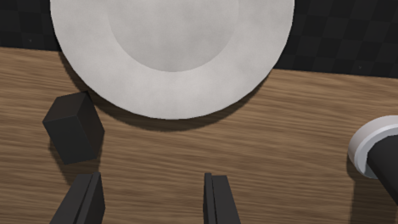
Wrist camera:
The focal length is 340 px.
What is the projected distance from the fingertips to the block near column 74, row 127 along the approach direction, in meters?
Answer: 0.211 meters
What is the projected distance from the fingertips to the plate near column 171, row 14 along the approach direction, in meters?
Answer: 0.260 meters
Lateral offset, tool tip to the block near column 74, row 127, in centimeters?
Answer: 10.5 centimeters left
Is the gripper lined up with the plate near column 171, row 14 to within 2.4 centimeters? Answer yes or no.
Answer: yes
